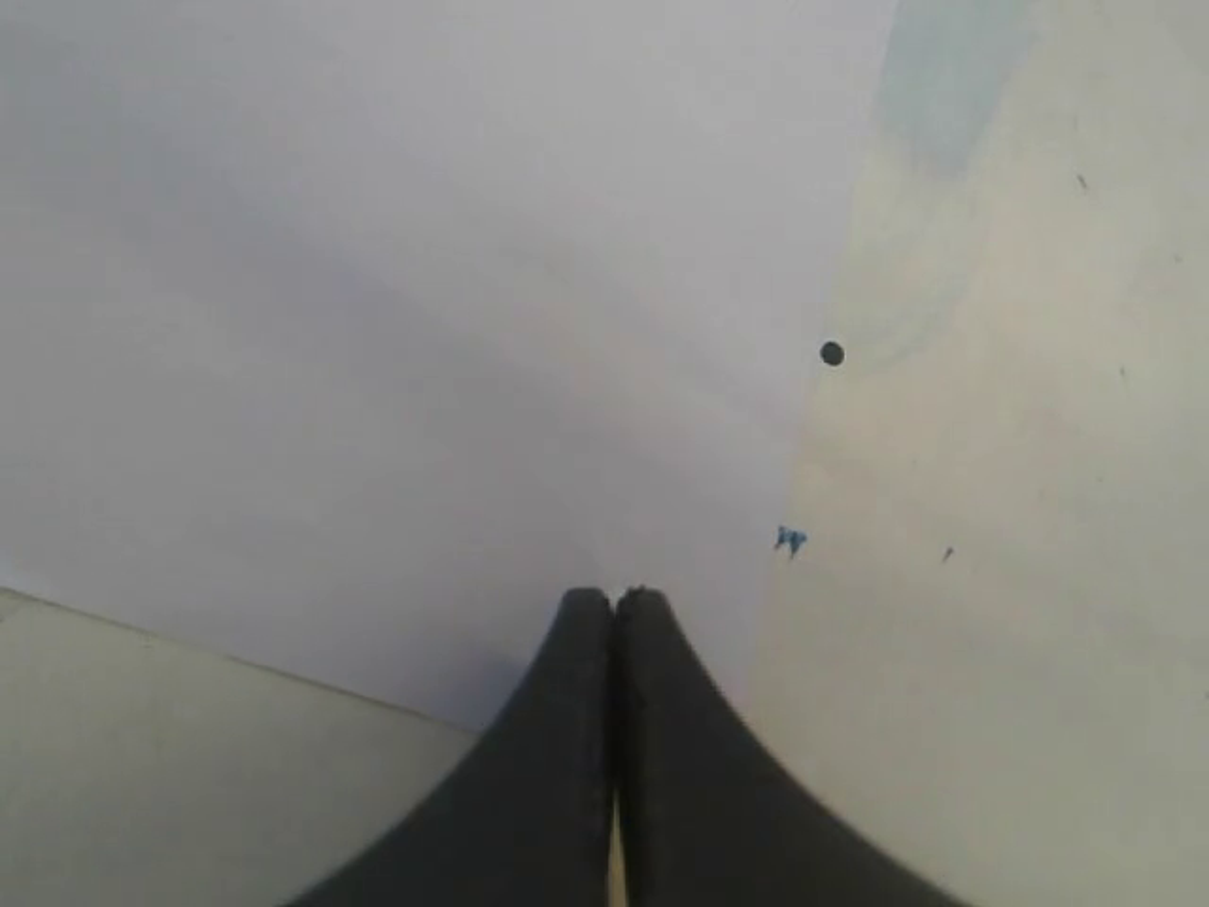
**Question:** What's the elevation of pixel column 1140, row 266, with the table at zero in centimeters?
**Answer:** 0.0 cm.

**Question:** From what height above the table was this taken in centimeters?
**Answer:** 12.3 cm.

